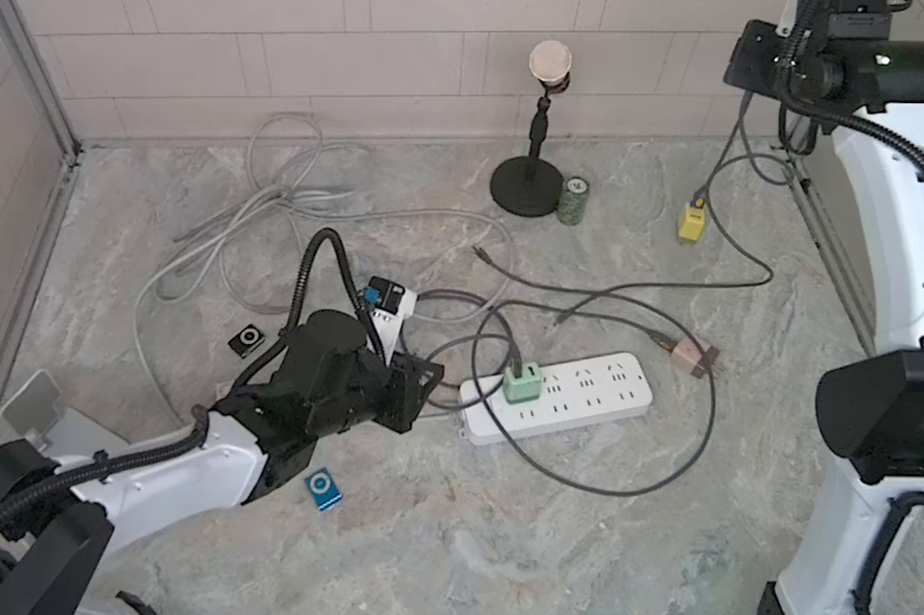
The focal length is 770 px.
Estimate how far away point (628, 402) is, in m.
0.905
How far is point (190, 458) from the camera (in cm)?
55.2
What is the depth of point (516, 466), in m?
0.882
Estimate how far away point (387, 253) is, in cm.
107.7
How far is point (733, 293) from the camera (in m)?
1.035
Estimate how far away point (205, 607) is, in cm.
78.9
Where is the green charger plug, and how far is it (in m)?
(523, 387), 0.880 m
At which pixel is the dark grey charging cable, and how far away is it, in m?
(598, 301), 1.022 m
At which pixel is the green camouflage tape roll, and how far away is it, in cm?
(575, 192), 106.6 cm
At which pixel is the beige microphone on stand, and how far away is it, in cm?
(527, 187), 113.8 cm
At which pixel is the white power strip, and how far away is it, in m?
(602, 390), 0.918 m
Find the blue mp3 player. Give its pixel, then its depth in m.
(323, 489), 0.854 m
